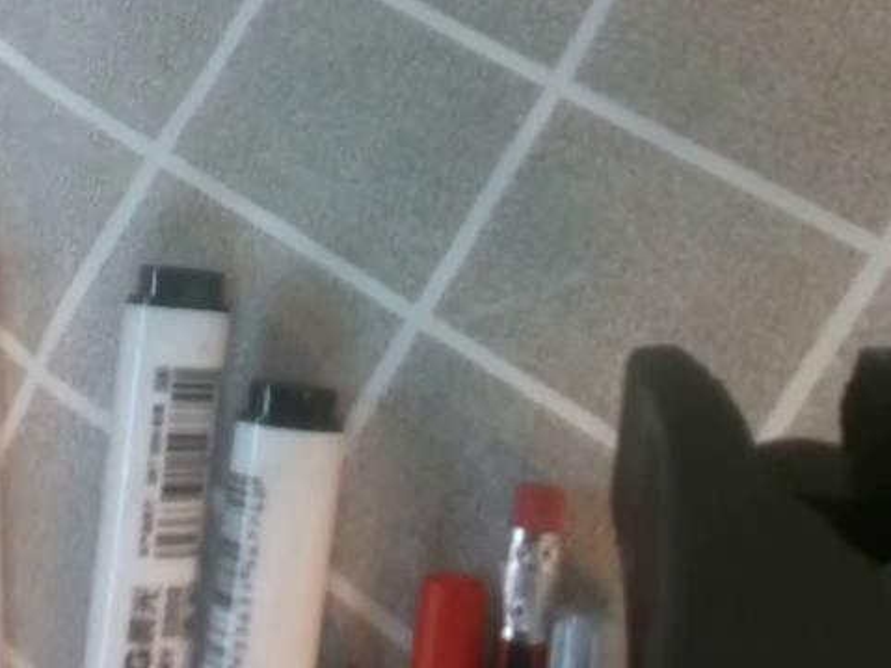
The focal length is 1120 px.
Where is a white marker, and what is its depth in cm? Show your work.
Position in the image: (175, 322)
Endpoints: (109, 464), (207, 476)
Apparent size = √((207 − 109)² + (476 − 464)²) = 99 px
Actual size ≈ 1.4 cm
Distance = focal length × actual size / apparent size = 1120 × 1.4 / 99 = 15.8 cm
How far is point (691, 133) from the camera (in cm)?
15.3
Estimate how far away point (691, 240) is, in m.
0.152
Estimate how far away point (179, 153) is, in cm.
17.6
